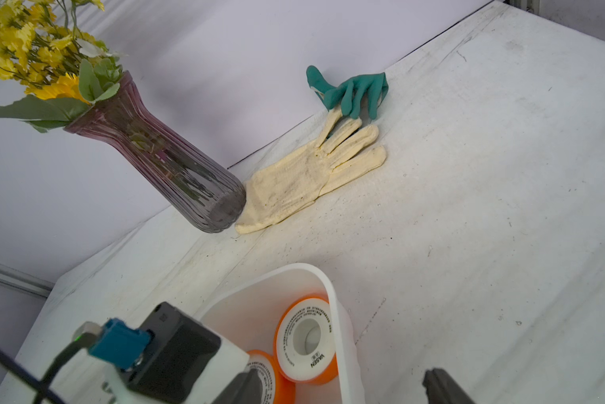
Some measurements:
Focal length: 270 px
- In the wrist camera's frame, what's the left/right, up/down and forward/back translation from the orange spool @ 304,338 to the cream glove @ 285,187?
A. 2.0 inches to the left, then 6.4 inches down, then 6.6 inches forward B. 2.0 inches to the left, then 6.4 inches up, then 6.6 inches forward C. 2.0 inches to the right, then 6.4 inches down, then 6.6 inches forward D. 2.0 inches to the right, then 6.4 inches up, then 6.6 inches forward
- B. 2.0 inches to the left, then 6.4 inches up, then 6.6 inches forward
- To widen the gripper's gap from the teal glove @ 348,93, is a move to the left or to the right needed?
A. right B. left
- B. left
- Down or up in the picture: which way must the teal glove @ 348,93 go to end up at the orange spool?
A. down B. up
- A. down
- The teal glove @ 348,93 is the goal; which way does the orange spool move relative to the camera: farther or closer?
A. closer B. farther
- B. farther
